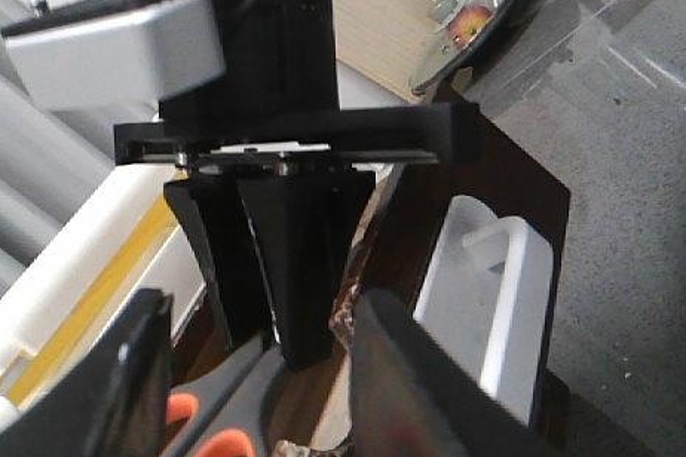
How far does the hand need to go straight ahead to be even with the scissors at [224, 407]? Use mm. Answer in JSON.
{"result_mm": 102}
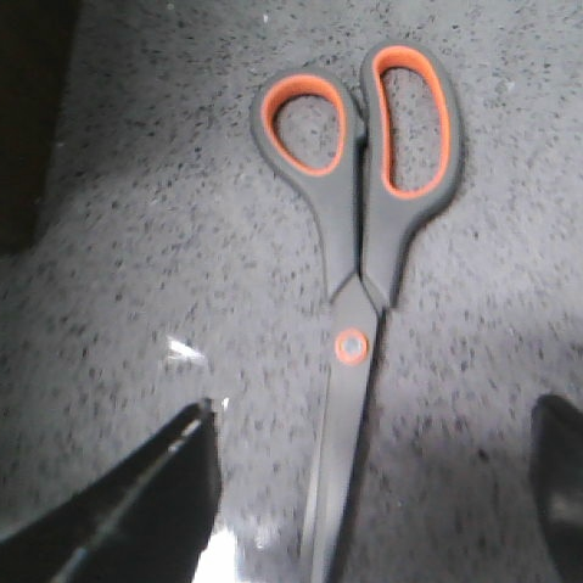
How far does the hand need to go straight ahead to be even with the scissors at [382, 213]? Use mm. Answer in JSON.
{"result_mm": 107}
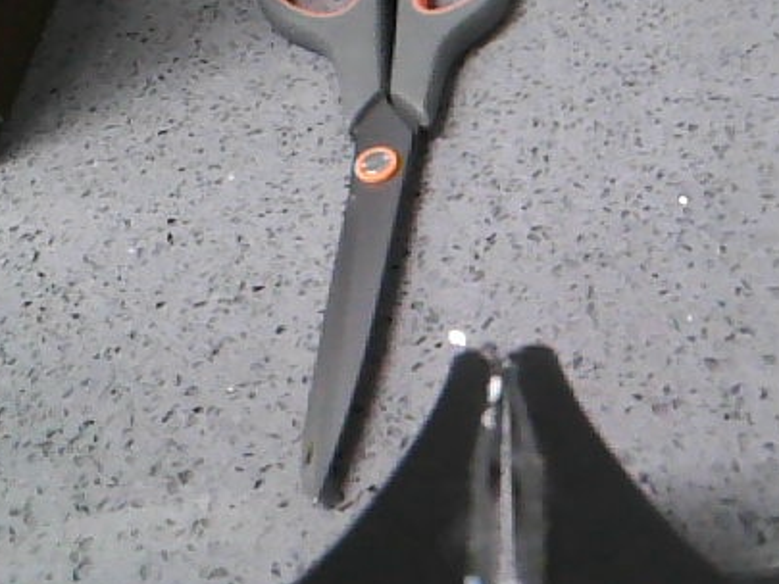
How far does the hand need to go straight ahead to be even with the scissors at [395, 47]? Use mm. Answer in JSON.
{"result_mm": 157}
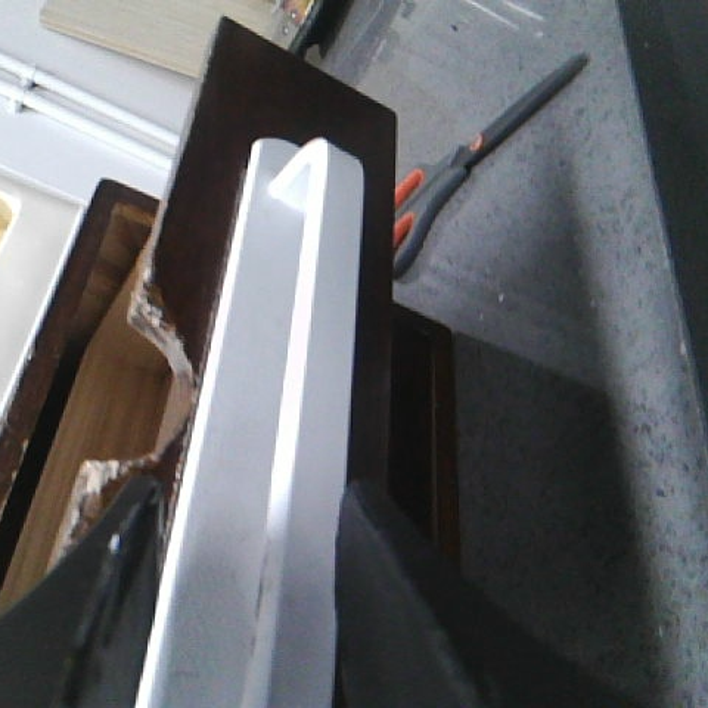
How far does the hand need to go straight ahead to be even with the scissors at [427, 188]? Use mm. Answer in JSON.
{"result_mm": 389}
